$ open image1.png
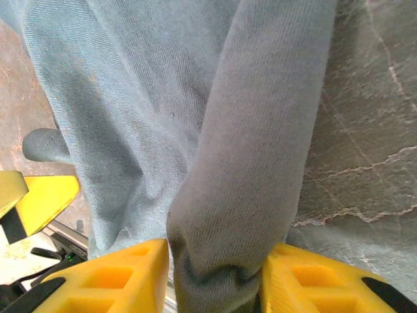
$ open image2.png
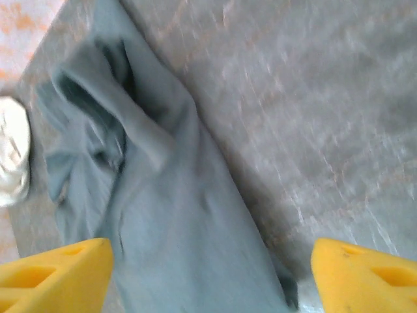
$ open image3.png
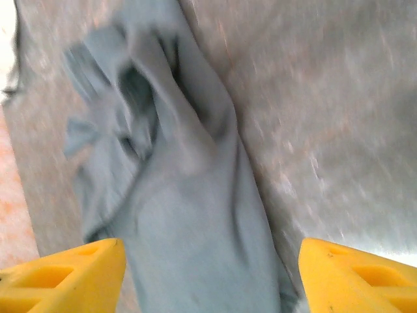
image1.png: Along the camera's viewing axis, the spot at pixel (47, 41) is 4.4 inches out.
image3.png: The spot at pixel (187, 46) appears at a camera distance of 7.5 inches.
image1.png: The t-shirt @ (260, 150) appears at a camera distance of 2.8 inches.
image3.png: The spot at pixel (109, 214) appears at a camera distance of 9.7 inches.
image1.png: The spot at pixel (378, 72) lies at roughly 2.8 inches from the camera.
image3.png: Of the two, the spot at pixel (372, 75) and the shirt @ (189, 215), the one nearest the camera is the spot at pixel (372, 75).
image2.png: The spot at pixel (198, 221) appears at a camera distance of 6.9 inches.
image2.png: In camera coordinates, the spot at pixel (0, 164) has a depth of 16.0 inches.
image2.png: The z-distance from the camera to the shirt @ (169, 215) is 7.3 inches.
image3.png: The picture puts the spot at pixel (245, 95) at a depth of 7.5 inches.
